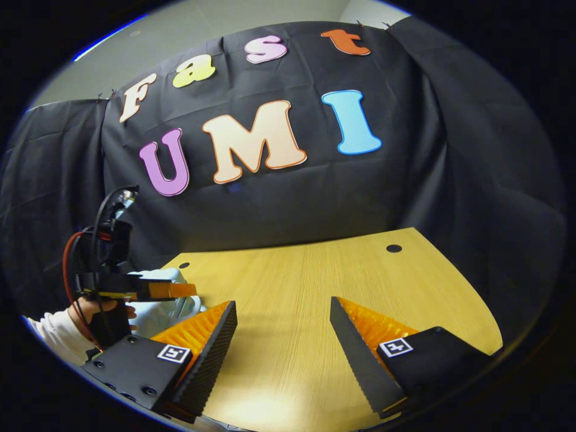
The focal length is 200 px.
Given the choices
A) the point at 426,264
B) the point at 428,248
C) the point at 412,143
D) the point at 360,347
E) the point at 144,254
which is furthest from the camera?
the point at 144,254

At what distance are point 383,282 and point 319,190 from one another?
420 mm

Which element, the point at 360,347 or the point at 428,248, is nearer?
the point at 360,347

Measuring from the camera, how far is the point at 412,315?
11.80 inches

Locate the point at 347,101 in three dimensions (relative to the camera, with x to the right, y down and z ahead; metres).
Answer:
(0.228, -0.496, 0.582)

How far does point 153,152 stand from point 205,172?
315 mm

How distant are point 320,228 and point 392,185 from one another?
0.343 metres

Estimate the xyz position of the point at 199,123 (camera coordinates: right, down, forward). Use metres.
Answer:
(-0.363, -0.439, 0.651)

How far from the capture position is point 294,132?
0.640m

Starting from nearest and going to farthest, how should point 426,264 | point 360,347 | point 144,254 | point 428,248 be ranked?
point 360,347 < point 426,264 < point 428,248 < point 144,254

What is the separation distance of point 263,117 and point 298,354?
0.821 meters

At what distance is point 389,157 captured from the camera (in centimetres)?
61.8

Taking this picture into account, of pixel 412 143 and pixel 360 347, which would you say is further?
pixel 412 143

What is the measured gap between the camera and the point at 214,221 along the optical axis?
2.543ft

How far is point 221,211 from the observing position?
0.755 metres

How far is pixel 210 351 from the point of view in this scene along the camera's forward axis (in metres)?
0.071

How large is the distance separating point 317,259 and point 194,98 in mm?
924

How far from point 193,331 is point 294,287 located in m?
0.459

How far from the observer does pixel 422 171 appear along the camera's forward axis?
614mm

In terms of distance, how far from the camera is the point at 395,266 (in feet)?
1.619

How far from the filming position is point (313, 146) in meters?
0.644

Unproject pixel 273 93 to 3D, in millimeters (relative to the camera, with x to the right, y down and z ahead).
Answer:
(-53, -551, 616)

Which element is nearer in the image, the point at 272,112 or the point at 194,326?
the point at 194,326
